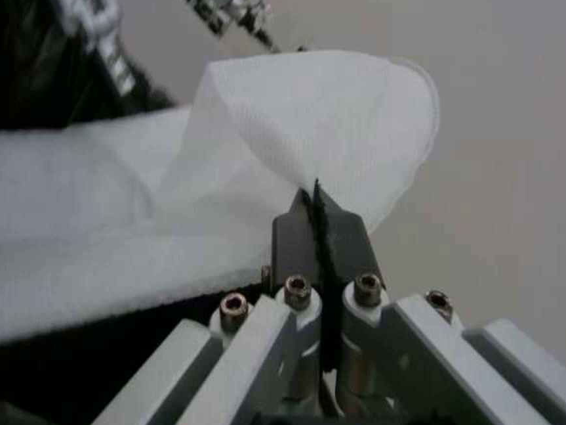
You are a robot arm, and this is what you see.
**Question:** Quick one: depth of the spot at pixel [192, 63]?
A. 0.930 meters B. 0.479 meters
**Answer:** A

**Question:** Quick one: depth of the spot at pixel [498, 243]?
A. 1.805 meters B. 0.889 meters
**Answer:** B

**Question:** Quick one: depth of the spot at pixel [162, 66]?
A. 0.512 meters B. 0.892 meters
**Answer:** B

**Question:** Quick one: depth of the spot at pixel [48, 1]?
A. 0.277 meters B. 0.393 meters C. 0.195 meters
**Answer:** C

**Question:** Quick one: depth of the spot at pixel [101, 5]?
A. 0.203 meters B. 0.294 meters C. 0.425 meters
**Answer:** A

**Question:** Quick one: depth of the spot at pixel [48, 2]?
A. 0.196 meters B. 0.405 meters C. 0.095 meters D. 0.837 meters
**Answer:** A

